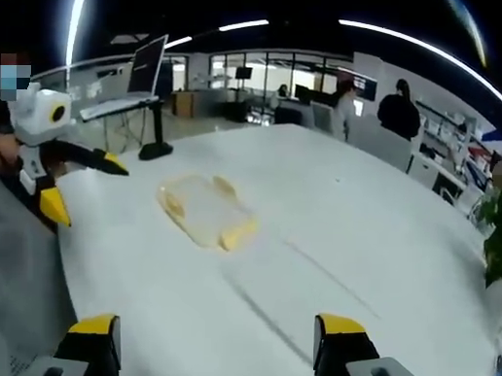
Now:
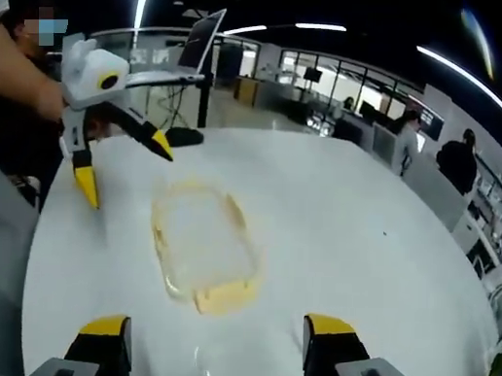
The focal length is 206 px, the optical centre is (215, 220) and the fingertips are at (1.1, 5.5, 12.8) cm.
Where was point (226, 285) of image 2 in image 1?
[239, 228]
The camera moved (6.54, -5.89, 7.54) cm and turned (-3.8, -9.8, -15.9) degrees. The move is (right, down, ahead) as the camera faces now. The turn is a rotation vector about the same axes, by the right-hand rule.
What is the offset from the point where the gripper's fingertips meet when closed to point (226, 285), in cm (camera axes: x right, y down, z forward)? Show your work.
In image 1: (239, 228)
Lens distortion: small
With the camera's turn undone = (239, 228) rotated by (3.8, 9.8, 15.9) degrees = (274, 226)
Shift in y = 226 - 285 = -59 px
Pixels from centre = 226 - 220 = 6 px
Depth = (focal length * move down - pixels from centre * move ahead) / shift = (206 * (-5.89) - 6 * 7.54) / (-59) = (-1213.34 - 45.24) / (-59) = -1258.58 / (-59) = 21.3 cm
Right of the camera ≈ 1.2 cm
Down from the camera ≈ 7.0 cm
From the fingertips = (right, down, depth) - fingertips = (1.2, 7.0, 21.3) - (1.1, 5.5, 12.8) = (0.1, 1.5, 8.5) cm
Between the fingers? no
